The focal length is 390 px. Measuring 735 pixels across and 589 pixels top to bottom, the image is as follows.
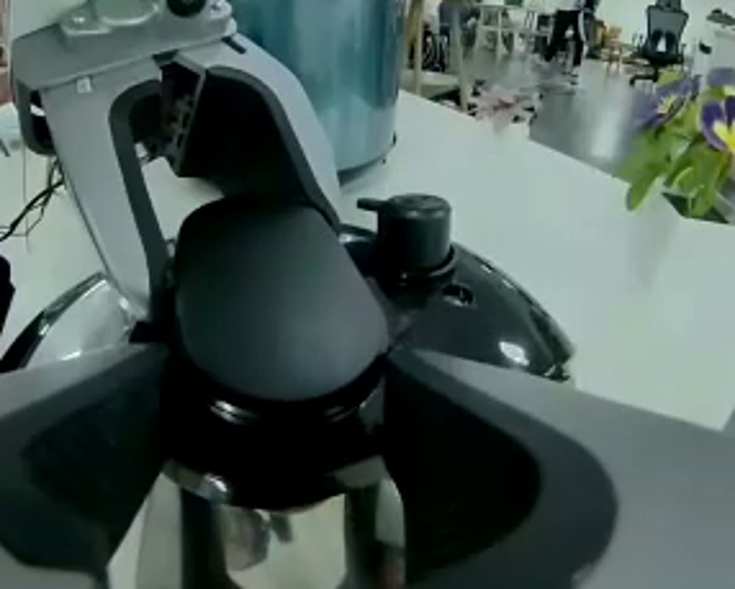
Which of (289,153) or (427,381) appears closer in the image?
(427,381)

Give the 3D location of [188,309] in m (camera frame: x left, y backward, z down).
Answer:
(0.050, -0.105, 0.006)

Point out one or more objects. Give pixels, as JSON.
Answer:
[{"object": "lid", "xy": [481, 302]}]

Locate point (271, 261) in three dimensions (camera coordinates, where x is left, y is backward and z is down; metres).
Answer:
(0.031, -0.124, -0.010)

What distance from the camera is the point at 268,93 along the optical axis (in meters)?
0.153

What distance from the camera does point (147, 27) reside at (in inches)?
4.56

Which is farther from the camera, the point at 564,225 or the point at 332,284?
the point at 564,225

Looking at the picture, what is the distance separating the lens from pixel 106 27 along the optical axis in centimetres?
10.4

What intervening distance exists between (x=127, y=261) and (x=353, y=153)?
0.847 feet

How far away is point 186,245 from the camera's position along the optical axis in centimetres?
12.2

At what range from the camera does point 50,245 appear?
0.808ft

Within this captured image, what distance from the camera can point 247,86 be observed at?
15.0cm

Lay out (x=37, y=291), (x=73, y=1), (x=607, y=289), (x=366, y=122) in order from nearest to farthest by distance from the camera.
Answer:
(x=73, y=1)
(x=37, y=291)
(x=607, y=289)
(x=366, y=122)

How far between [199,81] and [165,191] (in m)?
0.218

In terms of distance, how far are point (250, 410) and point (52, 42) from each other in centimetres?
15.3

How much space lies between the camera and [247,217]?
0.135 m

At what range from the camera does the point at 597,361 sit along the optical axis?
22.7 centimetres

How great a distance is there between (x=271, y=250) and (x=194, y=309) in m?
0.033
